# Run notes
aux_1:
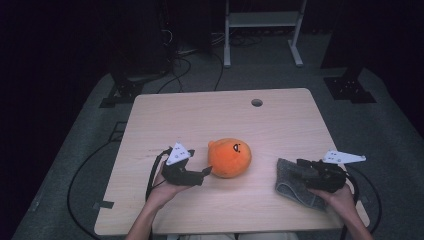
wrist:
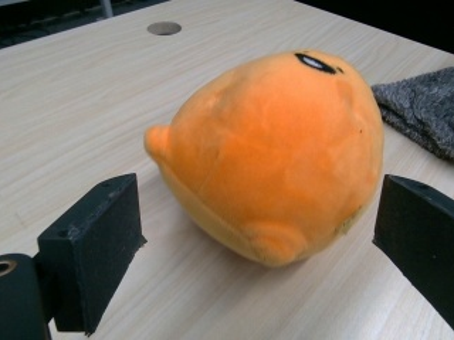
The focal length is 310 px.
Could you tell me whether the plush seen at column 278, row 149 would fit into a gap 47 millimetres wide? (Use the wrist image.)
no
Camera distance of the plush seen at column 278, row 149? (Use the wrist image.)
128 millimetres
